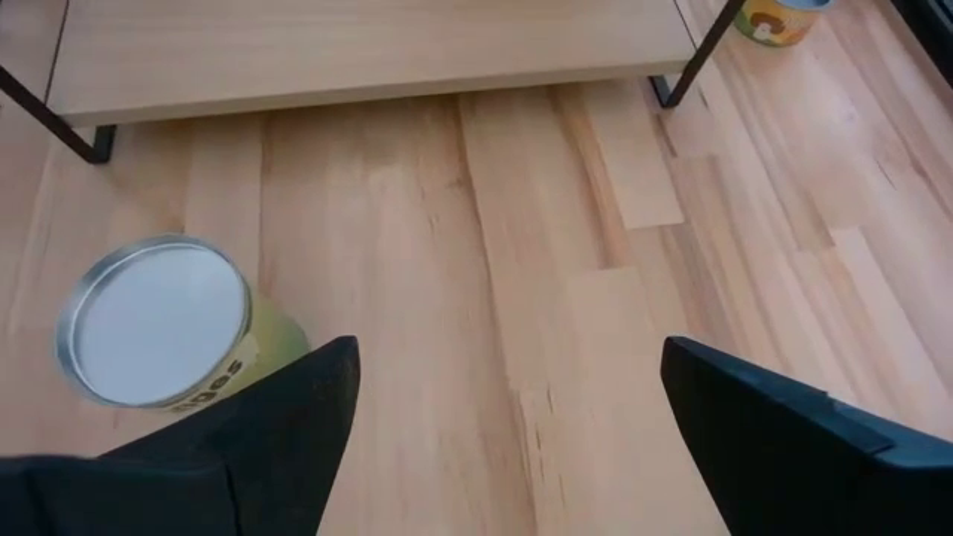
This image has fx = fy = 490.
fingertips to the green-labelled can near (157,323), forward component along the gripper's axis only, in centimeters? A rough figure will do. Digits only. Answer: 6
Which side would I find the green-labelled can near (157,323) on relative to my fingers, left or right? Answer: left
